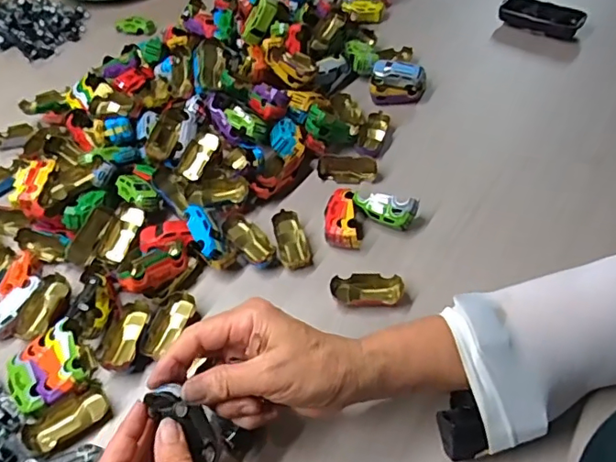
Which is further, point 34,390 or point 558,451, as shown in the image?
point 34,390

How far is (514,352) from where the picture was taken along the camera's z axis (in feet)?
1.193

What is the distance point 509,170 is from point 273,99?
1.025ft

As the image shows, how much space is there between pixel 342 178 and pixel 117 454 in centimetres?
36.9

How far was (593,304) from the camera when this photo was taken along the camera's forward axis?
0.373 m

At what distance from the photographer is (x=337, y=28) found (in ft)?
2.322

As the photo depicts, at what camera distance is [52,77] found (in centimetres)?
79.8

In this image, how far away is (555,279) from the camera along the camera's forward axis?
0.394 m

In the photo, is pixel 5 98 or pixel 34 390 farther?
pixel 5 98

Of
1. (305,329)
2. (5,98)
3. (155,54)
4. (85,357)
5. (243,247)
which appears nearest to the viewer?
(305,329)

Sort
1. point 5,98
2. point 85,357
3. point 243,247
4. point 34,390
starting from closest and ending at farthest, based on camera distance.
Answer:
point 34,390 → point 85,357 → point 243,247 → point 5,98

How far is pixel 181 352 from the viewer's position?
1.153 feet

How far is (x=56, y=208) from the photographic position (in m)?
0.549

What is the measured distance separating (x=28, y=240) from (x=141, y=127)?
0.175 m

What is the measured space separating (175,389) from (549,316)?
258mm

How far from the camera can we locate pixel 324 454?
401 mm

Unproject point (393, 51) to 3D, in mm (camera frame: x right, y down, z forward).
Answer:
(115, -240, 712)

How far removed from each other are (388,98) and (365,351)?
39.2cm

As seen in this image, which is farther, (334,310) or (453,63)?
(453,63)

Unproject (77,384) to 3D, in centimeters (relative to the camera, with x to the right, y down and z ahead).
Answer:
(-18.7, 12.5, 43.3)

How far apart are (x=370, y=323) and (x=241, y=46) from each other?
1.403 ft

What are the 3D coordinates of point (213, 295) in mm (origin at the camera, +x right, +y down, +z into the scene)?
(-91, 62, 509)

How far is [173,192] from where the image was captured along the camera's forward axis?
1.900 feet
